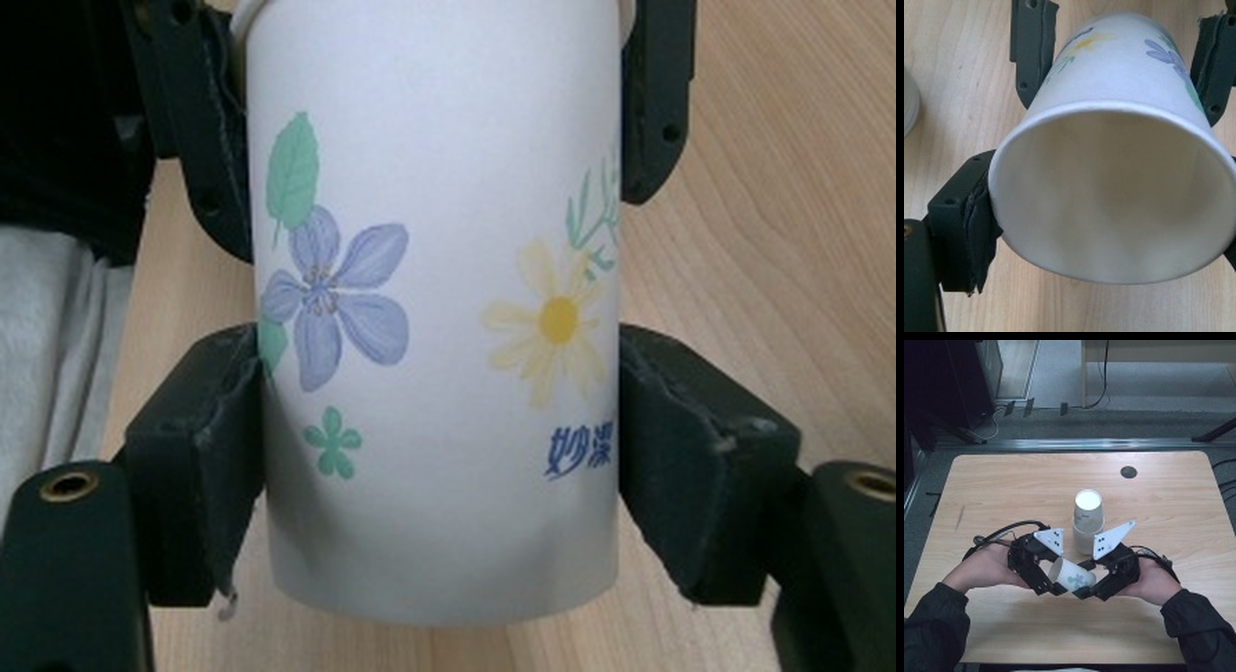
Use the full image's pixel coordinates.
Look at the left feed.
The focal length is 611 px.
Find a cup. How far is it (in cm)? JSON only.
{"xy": [435, 281], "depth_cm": 6.9}
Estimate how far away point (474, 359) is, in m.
0.070
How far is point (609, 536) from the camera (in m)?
0.082
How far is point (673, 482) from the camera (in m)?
0.074
